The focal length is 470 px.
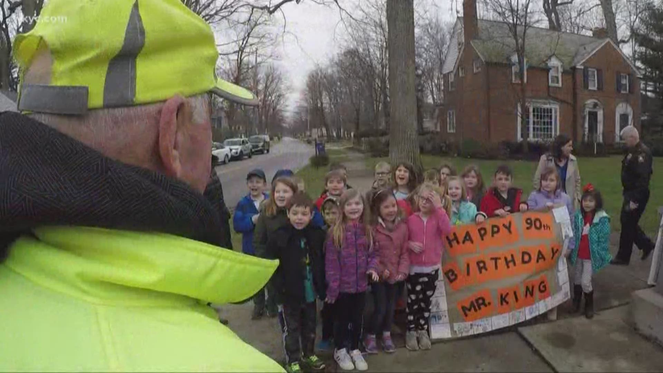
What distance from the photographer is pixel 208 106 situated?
3.81 feet

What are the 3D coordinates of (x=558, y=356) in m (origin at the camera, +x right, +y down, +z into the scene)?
(2.00, 1.50, 4.18)

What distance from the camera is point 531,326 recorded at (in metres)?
4.86

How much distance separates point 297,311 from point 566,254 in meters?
3.16

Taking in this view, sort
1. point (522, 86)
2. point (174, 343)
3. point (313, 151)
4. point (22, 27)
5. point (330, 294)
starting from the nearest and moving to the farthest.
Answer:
1. point (174, 343)
2. point (22, 27)
3. point (330, 294)
4. point (522, 86)
5. point (313, 151)

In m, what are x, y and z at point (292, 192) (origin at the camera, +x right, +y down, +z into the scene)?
(-0.37, 0.06, 4.56)

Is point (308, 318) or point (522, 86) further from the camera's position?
point (522, 86)

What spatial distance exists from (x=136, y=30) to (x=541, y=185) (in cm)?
561

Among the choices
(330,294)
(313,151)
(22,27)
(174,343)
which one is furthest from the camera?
(313,151)

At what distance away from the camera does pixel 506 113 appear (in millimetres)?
32531

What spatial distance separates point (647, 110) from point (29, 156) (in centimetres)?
4788

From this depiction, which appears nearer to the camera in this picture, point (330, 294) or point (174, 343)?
point (174, 343)

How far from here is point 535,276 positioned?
5.12 metres

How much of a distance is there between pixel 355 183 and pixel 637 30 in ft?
109

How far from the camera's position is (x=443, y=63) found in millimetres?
43344

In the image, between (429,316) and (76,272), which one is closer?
(76,272)

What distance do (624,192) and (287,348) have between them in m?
6.02

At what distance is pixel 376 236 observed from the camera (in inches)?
176

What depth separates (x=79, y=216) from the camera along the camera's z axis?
845mm

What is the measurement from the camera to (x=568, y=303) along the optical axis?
5453 millimetres

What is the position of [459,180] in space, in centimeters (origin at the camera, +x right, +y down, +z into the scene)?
(149, -7, 554)

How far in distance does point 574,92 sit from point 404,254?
35.7m

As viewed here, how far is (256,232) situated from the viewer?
14.5ft
